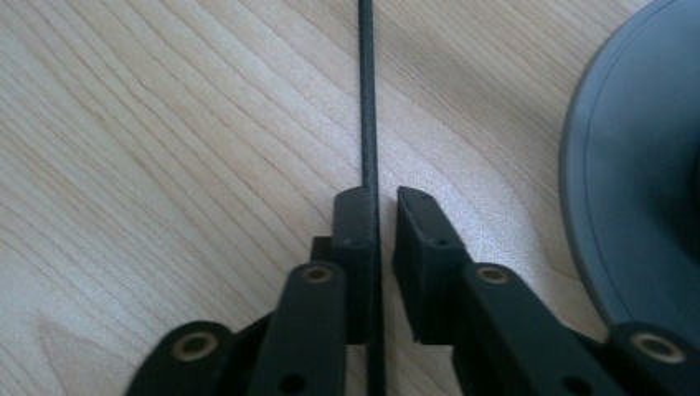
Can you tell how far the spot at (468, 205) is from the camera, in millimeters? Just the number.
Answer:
113
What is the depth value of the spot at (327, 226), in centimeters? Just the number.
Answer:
11
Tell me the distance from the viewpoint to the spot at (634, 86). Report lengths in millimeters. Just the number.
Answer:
114
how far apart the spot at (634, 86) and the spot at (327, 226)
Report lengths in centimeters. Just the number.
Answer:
11
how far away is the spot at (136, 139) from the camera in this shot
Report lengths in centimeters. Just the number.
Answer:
12
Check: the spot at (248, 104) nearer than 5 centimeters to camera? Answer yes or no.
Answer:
no
